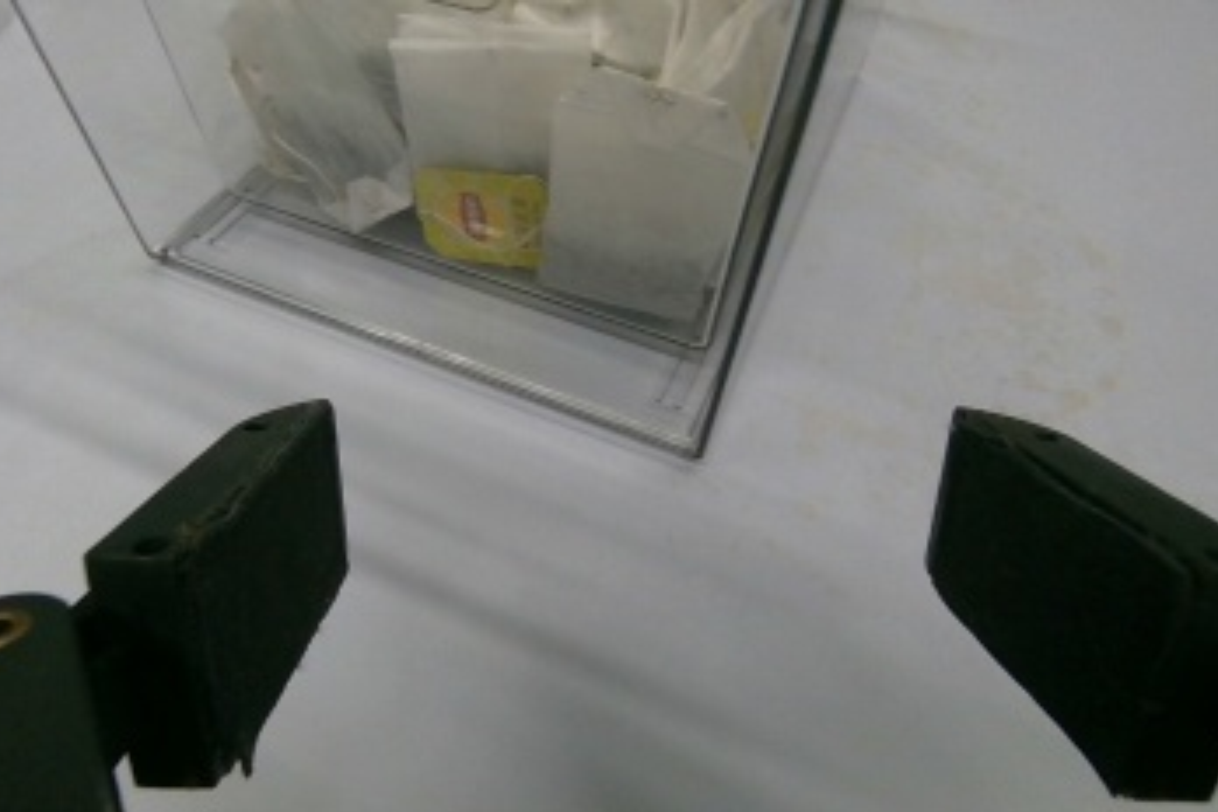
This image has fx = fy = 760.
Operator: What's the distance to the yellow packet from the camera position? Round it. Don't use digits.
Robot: eighteen centimetres
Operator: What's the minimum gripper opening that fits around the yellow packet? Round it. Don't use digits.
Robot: three centimetres
